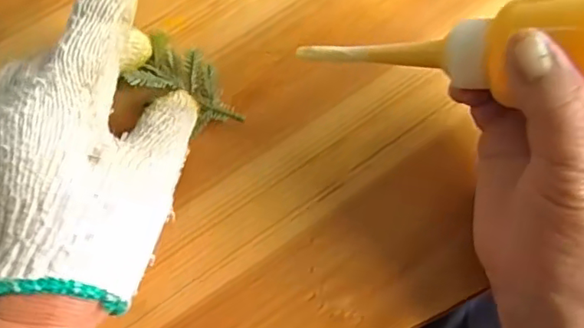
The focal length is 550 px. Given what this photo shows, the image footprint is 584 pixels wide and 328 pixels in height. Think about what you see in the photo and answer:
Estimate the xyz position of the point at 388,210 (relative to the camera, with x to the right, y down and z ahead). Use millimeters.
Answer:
(54, 26, 297)

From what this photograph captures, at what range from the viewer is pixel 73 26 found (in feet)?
0.884

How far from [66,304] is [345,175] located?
15.3 cm

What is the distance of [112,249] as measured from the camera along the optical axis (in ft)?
0.802

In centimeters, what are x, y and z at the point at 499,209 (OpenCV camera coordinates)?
(9.6, 2.1, 24.5)

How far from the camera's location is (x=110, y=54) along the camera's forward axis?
0.887ft

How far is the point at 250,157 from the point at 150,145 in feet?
0.195

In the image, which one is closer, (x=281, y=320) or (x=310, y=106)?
(x=281, y=320)

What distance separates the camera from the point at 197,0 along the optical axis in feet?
1.133

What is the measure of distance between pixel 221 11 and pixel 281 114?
7.6 cm

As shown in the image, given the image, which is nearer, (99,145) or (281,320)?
(99,145)

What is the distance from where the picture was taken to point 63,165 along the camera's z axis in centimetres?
24.0

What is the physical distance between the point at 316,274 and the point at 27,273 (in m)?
0.134

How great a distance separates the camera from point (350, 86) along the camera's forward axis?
32.3 cm

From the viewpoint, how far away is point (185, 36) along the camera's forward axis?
0.336 meters

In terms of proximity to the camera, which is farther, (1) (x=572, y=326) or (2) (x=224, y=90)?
(2) (x=224, y=90)

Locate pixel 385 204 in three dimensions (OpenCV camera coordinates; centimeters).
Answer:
(5.2, 2.2, 29.9)

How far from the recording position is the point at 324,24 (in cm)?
33.6

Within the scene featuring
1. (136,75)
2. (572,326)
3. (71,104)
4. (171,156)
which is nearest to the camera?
(572,326)

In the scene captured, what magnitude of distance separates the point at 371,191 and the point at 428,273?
5.5 centimetres

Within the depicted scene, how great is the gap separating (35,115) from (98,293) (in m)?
0.079

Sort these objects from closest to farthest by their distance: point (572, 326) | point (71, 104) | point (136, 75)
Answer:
point (572, 326), point (71, 104), point (136, 75)

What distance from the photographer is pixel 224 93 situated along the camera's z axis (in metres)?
0.324
